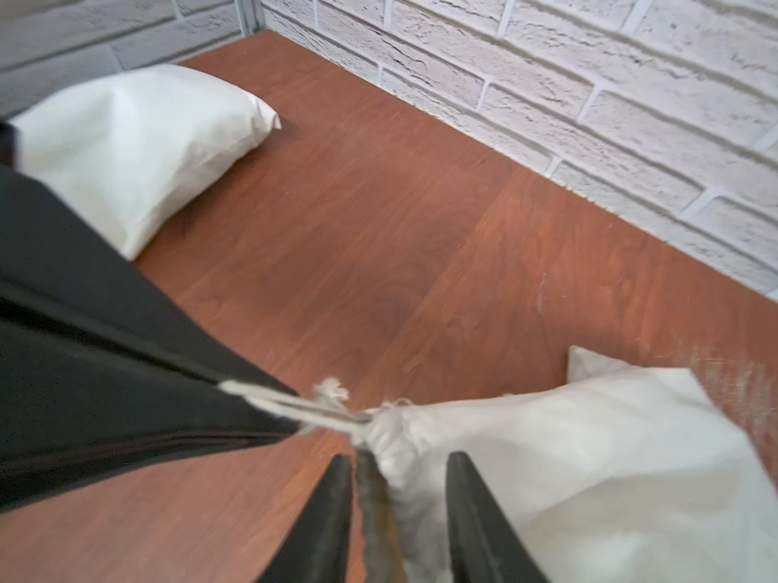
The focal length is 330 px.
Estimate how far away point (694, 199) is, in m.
0.41
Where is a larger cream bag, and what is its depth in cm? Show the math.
Location: (132, 140)
Edges: (92, 80), (196, 195)
Size in the image = √((196 - 92)² + (195 - 80)²) = 155 px
True size ≈ 15.3 cm
Distance from the camera = focal length × true size / size in the image = 330 × 15.3 / 155 = 32.6 cm
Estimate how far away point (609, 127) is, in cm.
41.4
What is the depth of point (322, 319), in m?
0.31
